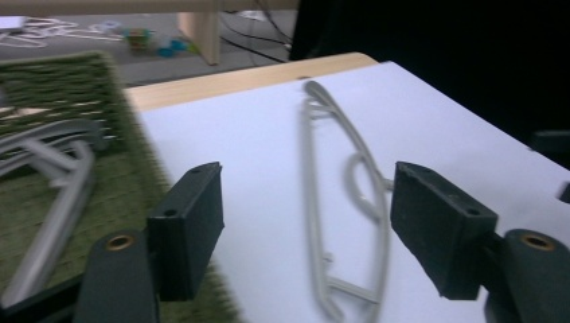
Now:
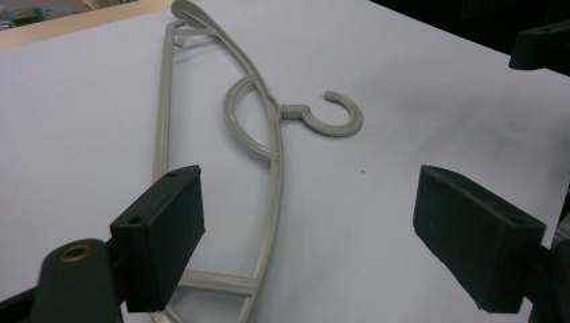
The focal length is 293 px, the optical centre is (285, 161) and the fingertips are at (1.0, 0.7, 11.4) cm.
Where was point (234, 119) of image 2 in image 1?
[353, 181]
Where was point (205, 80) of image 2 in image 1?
[329, 147]
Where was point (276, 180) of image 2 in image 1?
[383, 231]
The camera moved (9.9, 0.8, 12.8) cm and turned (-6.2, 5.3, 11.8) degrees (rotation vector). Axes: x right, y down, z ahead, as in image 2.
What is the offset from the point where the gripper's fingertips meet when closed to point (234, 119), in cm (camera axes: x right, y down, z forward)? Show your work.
In image 1: (353, 181)
Lens distortion: small
Without the rotation = (353, 181) rotated by (6.2, -5.3, -11.8) degrees = (325, 138)
Disparity in x = 325 - 234 = 91 px
Pixels from centre = 325 - 285 = 40 px
Depth = (focal length · move right - pixels from centre · move ahead) / disparity = (293 · 9.9 - 40 · 12.8) / 91 = (2900.7 - 512) / 91 = 2388.7 / 91 = 26.2 cm
Right of the camera = (x - centre x) · depth / focal length = (234 - 285) · 26.2 / 293 = -4.6 cm
Down from the camera = (y - centre y) · depth / focal length = (119 - 161) · 26.2 / 293 = -3.8 cm
From the fingertips = (right, down, depth) - fingertips = (-4.6, -3.8, 26.2) - (1.0, 0.7, 11.4) = (-5.6, -4.5, 14.8) cm
Between the fingers? no
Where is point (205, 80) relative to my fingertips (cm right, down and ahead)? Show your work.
In image 1: (329, 147)
Lens distortion: small
Without the rotation = (329, 147) rotated by (6.2, -5.3, -11.8) degrees = (295, 109)
Disparity in x = 295 - 205 = 90 px
Pixels from centre = 295 - 285 = 10 px
Depth = (focal length · move right - pixels from centre · move ahead) / disparity = (293 · 9.9 - 10 · 12.8) / 90 = (2900.7 - 128) / 90 = 2772.7 / 90 = 30.8 cm
Right of the camera = (x - centre x) · depth / focal length = (205 - 285) · 30.8 / 293 = -8.4 cm
Down from the camera = (y - centre y) · depth / focal length = (80 - 161) · 30.8 / 293 = -8.5 cm
From the fingertips = (right, down, depth) - fingertips = (-8.4, -8.5, 30.8) - (1.0, 0.7, 11.4) = (-9.4, -9.2, 19.4) cm
Between the fingers? no
